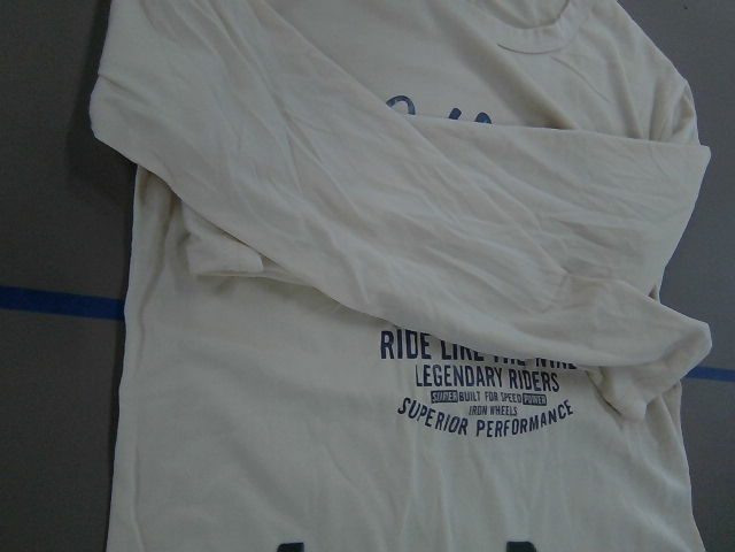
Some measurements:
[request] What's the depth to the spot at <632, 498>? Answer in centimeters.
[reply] About 37.4 centimeters.
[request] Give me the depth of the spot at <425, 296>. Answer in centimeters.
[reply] Roughly 31.7 centimeters.
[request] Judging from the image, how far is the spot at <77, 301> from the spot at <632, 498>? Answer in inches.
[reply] It's about 14.7 inches.
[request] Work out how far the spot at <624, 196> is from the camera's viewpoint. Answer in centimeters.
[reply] Estimated at 39.8 centimeters.
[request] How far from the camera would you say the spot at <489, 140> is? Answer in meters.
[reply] It's roughly 0.358 meters from the lens.
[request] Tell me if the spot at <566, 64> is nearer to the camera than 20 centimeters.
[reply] no
